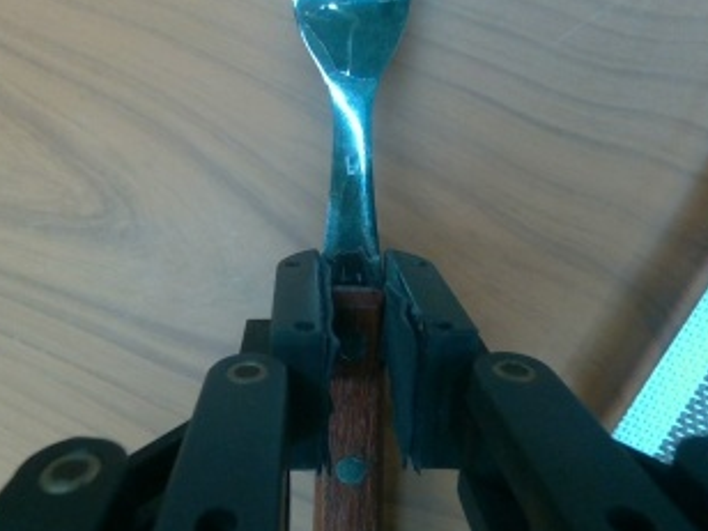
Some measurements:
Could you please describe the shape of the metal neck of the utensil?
It is long and slim, flaring out toward the head.
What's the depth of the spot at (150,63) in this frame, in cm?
Approximately 12.2 centimetres
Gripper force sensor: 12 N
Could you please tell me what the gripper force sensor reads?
The gripper force sensor reads 12 N.
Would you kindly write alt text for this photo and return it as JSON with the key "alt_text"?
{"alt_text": "A black robotic gripper holding a metal utensil by its handle above a wood-grain surface."}
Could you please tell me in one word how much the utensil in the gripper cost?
Unknown
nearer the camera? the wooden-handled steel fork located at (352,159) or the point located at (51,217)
The wooden-handled steel fork
